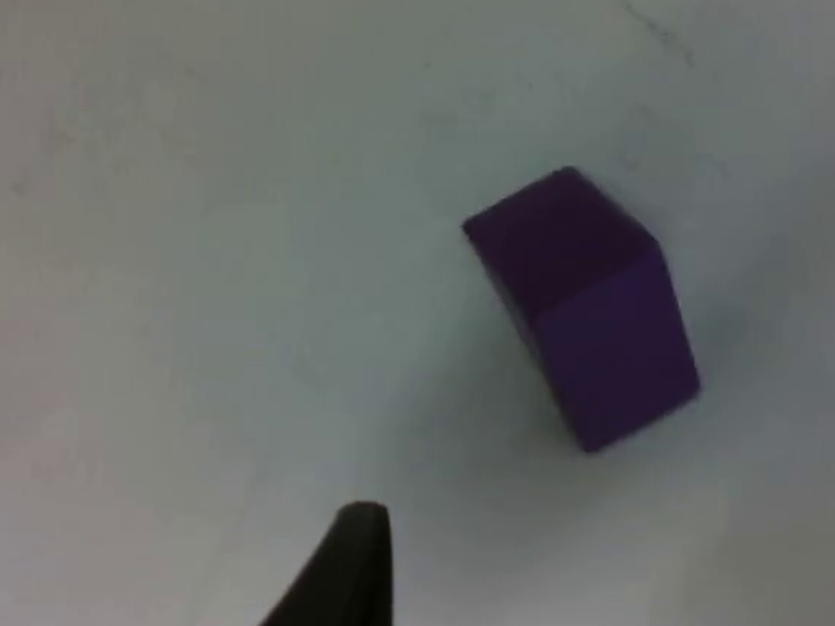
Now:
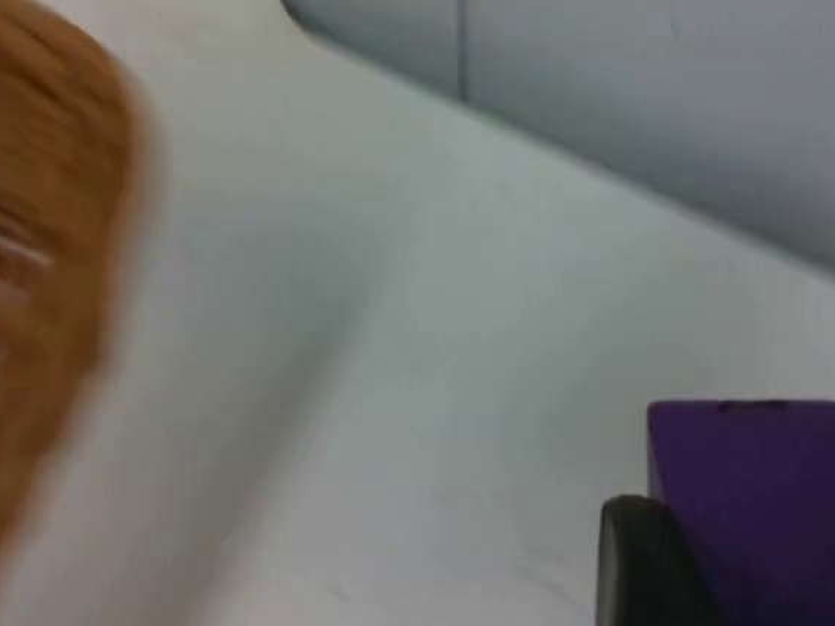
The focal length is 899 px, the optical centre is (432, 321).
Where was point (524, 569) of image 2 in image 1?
out of view
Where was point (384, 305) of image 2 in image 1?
out of view
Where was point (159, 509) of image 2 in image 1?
out of view
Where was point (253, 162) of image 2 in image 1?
out of view
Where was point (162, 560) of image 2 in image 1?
out of view
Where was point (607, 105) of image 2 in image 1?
out of view
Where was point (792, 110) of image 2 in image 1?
out of view
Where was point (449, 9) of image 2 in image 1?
out of view
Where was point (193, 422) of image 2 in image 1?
out of view
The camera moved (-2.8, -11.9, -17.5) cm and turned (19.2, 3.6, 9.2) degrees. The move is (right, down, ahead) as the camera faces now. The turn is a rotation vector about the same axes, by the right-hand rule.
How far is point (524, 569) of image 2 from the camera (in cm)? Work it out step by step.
In image 1: out of view, so can't triangulate
Depth by eye: about 40.6 cm
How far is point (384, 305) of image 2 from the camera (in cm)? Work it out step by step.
In image 1: out of view, so can't triangulate
Depth by eye: about 46.6 cm
